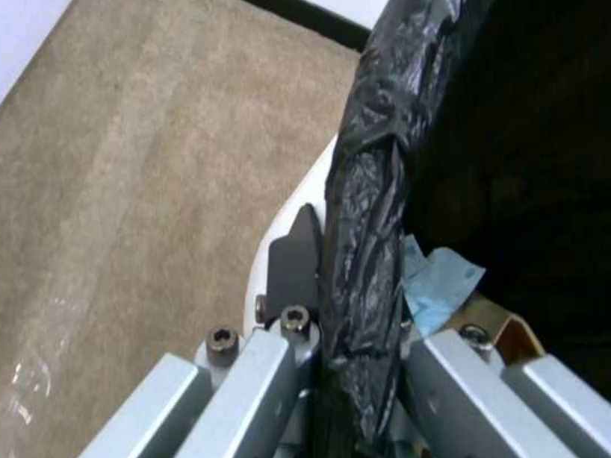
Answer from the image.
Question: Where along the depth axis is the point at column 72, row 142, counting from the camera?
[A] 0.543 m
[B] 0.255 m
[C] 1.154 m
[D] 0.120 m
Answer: A

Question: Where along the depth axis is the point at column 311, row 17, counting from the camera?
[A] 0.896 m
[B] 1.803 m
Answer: A

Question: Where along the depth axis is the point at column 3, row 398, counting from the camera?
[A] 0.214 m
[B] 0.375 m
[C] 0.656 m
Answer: B

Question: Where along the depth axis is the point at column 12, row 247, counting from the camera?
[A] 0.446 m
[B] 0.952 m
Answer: A

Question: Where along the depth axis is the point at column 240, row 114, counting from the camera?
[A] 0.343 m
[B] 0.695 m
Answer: B

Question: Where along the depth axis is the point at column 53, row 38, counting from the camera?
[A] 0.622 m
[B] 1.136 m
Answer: A

